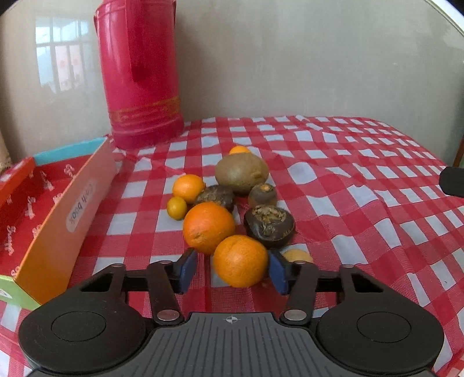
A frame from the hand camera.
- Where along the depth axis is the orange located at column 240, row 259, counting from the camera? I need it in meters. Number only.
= 0.141
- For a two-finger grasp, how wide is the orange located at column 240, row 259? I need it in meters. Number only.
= 0.039
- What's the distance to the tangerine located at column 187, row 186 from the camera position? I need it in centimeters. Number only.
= 22.4
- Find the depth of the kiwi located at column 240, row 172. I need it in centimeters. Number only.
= 22.6
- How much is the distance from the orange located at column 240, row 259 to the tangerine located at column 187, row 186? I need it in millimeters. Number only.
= 112
